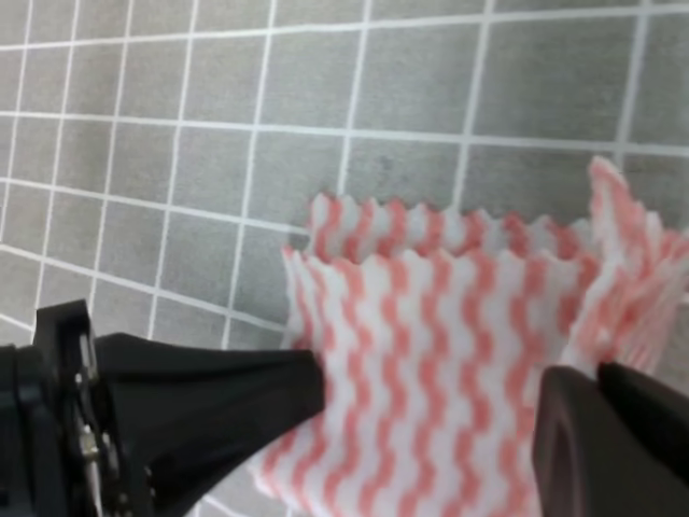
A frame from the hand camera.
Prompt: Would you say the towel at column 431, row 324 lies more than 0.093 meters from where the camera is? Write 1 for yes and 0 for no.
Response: 1

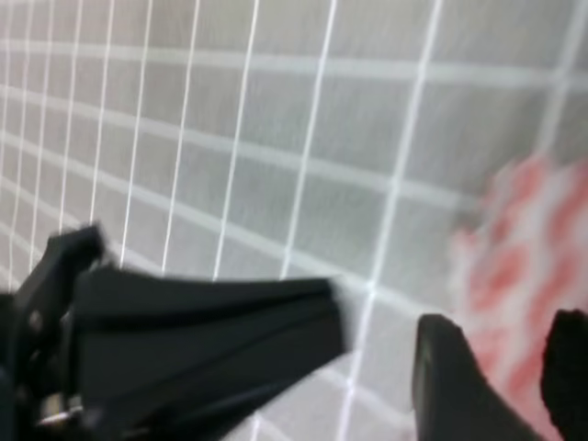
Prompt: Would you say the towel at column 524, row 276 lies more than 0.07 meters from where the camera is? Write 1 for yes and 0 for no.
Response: 1

